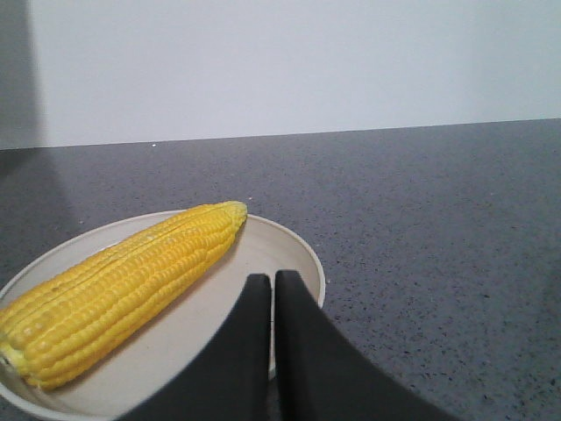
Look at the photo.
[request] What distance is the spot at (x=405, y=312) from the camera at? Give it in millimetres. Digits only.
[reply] 269
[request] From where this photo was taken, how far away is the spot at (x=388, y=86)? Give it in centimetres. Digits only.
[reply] 64
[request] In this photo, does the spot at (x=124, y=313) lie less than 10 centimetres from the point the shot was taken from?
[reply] Nope
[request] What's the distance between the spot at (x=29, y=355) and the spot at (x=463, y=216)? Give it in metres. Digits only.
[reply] 0.34
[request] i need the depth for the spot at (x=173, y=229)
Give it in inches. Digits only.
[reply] 11
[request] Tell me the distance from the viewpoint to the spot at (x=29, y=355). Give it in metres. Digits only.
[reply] 0.20
